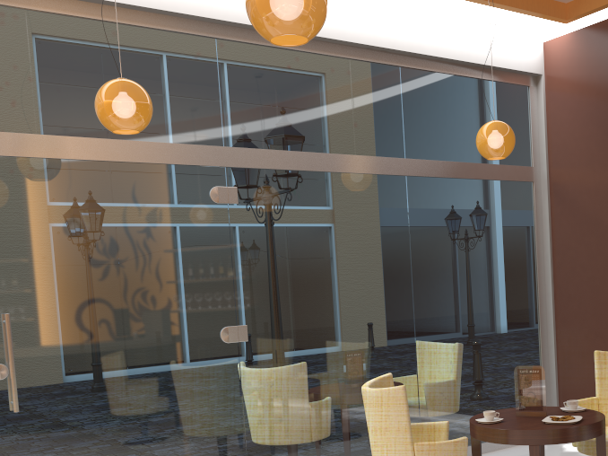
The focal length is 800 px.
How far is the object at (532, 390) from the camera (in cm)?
521.1
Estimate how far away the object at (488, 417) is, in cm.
510.4
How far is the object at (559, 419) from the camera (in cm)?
498.1
